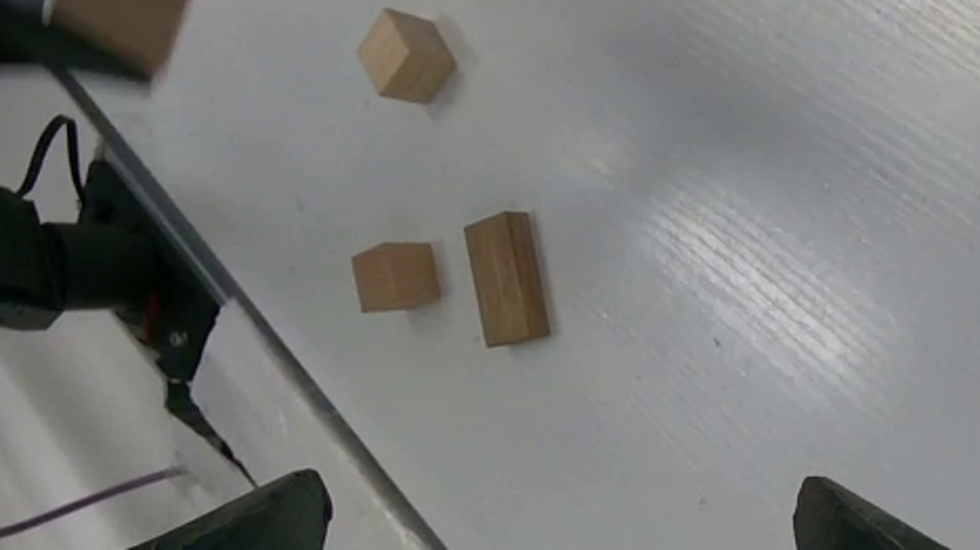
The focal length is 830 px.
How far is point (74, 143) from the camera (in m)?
0.649
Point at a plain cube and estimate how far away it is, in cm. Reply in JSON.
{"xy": [406, 55], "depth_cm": 38.2}
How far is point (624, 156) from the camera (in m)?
0.353
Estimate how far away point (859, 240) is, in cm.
29.6
